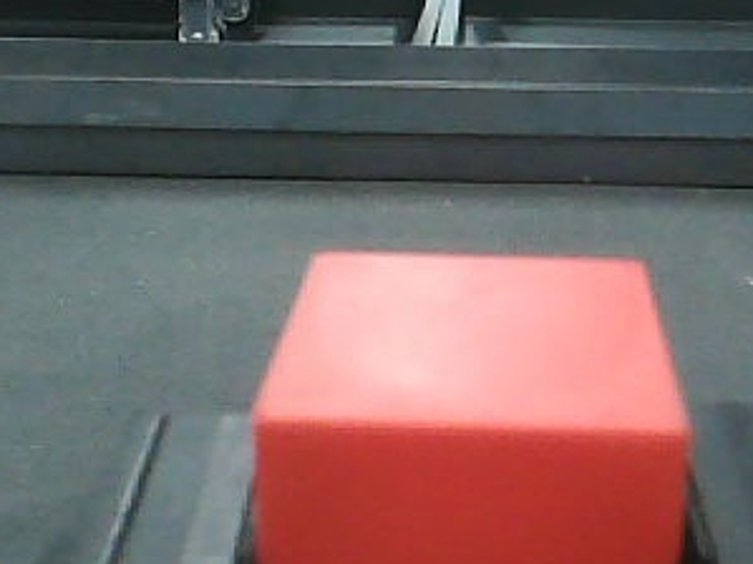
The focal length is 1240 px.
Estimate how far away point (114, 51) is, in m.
1.202
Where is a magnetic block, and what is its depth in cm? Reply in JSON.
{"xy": [472, 419], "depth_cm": 8.9}
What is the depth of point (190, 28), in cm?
166.1
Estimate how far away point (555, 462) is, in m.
0.089
